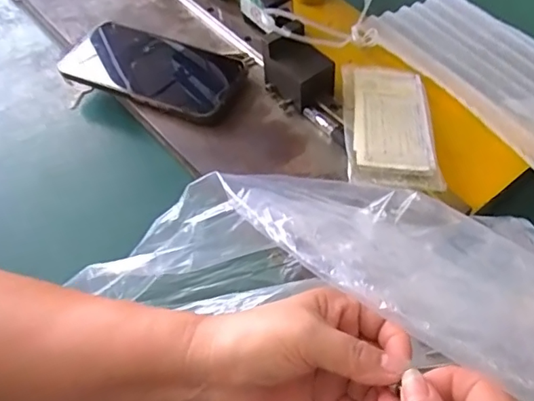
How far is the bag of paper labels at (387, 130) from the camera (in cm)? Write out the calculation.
Edge pixels: (393, 69), (393, 186)
Actual span ~ 9.9 cm
Span in pixels = 186 - 69 = 117 px
Focal length ~ 510 px
Distance = focal length * actual span / span in pixels = 510 * 9.9 / 117 = 43.2 cm
